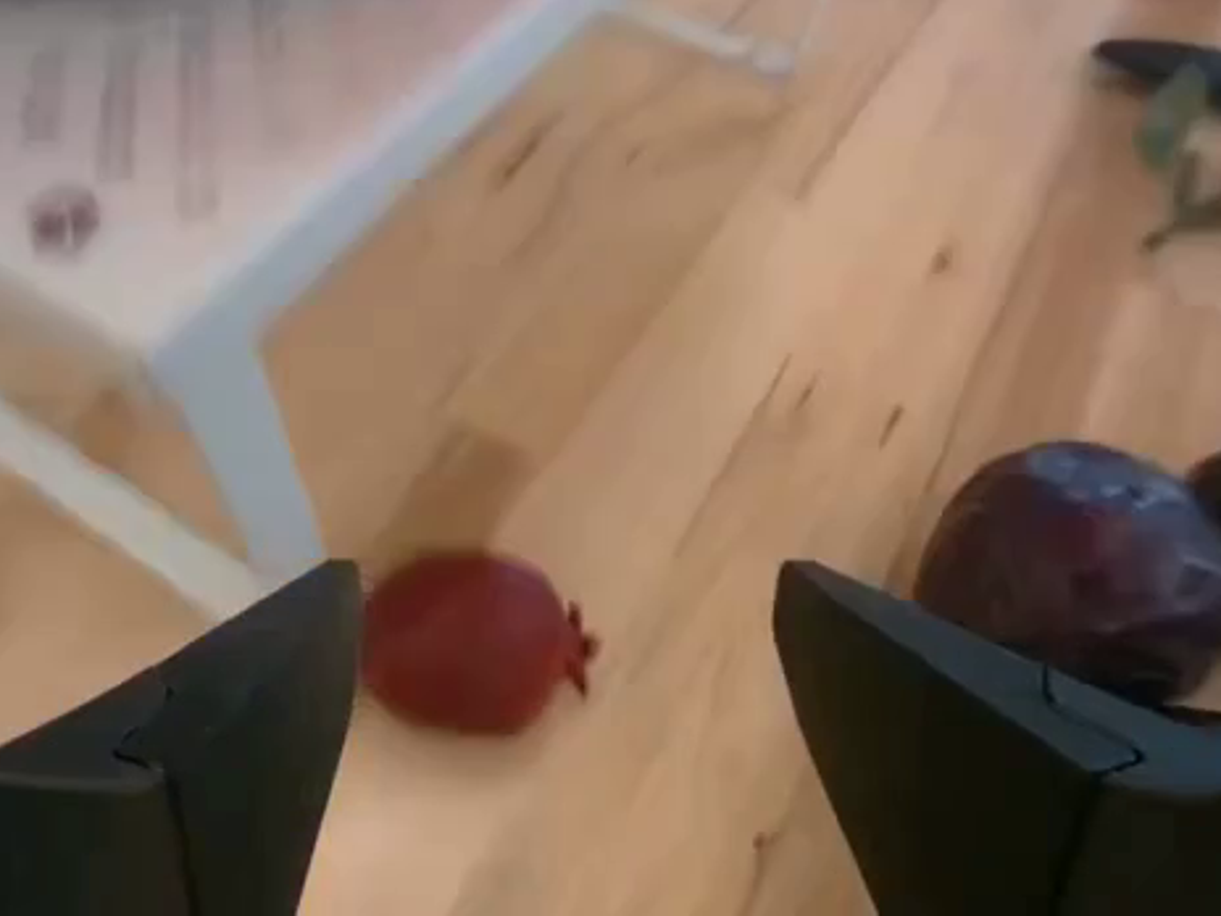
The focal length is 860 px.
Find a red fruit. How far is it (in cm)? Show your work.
Position in the image: (474, 648)
Opposite edges: (471, 729), (488, 556)
Size in pixels = √((488 - 471)² + (729 - 556)²) = 174 px
Physical size ≈ 3.6 cm
Depth = focal length × physical size / size in pixels = 860 × 3.6 / 174 = 17.8 cm
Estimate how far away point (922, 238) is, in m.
0.29
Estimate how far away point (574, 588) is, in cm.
22.1
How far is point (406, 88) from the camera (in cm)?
12.4
